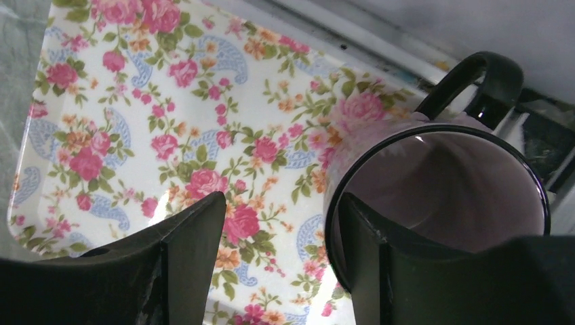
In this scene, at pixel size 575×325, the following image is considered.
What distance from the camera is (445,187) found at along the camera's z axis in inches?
7.07

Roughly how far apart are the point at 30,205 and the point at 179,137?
0.133 m

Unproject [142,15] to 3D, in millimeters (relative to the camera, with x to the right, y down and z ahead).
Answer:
(-100, -97, 194)

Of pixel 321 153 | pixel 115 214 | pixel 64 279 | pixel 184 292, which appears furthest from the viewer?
pixel 115 214

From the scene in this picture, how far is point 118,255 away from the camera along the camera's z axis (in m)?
0.070

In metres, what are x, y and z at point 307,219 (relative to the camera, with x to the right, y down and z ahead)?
(0.011, 0.043, 0.214)

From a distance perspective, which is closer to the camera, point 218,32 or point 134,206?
point 218,32

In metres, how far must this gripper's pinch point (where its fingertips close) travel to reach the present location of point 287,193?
0.062

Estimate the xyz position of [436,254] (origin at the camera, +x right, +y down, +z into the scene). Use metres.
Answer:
(0.033, 0.022, 0.068)

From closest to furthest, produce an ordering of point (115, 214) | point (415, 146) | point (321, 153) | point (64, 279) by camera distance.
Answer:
point (64, 279) < point (415, 146) < point (321, 153) < point (115, 214)

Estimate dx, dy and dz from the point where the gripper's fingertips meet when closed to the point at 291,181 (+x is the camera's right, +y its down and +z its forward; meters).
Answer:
(0.005, -0.005, 0.059)

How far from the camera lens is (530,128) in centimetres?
20.8

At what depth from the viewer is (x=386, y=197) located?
193 mm

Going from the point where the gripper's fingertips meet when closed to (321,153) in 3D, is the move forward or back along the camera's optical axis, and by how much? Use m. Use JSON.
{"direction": "forward", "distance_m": 0.054}

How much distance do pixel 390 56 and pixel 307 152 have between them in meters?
0.090

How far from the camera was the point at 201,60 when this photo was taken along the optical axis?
19.7cm

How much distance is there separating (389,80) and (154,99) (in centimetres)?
15.8

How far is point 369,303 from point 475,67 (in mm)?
113

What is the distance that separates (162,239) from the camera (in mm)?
85

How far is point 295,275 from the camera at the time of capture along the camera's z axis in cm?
22.4

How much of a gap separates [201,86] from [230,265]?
0.441 ft

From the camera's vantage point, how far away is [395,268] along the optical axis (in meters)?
0.069

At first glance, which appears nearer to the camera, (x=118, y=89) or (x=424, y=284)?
(x=424, y=284)

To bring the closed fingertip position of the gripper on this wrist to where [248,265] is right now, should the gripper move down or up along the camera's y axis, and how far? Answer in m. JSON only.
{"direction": "down", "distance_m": 0.062}

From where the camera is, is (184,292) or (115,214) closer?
(184,292)

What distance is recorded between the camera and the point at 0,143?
8.82 inches

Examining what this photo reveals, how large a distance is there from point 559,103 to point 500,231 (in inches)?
5.24
